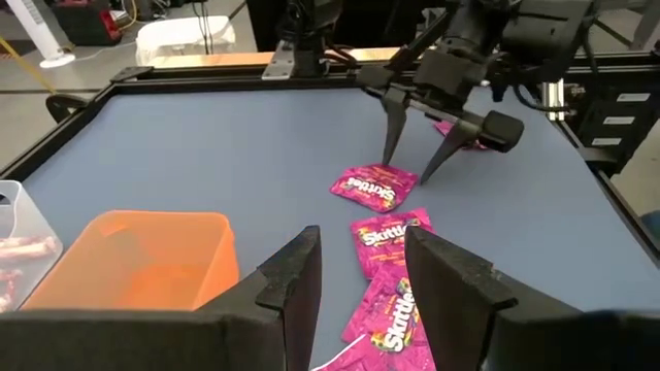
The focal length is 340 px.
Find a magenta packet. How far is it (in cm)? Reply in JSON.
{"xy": [374, 184], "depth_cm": 38.6}
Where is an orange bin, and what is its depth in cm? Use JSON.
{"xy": [147, 261], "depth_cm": 32.1}
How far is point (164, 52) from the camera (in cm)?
157.8
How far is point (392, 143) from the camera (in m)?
0.386
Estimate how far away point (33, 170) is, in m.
0.462
